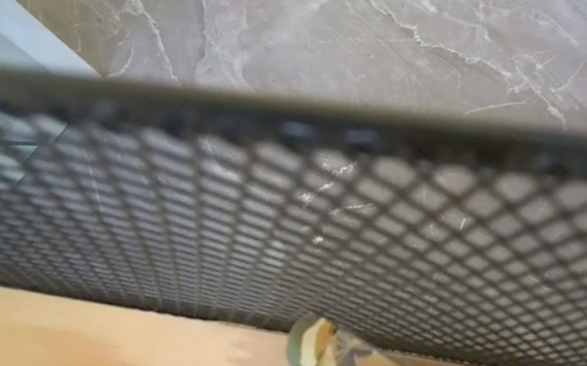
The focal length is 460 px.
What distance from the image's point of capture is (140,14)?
15.80 inches

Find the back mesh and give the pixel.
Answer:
(476, 249)

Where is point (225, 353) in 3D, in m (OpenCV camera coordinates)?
(-0.014, 0.037, 0.111)

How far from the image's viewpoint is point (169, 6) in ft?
1.302

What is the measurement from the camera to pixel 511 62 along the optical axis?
0.989 feet

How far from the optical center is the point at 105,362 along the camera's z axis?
0.387 ft

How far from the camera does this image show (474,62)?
30.9cm

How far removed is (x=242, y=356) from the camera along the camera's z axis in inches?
4.32

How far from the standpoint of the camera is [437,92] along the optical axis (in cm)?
30.9

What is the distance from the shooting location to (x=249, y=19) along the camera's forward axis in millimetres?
373

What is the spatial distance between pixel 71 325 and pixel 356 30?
0.274 m

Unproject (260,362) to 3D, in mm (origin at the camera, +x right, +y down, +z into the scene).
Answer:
(-7, 38, 108)
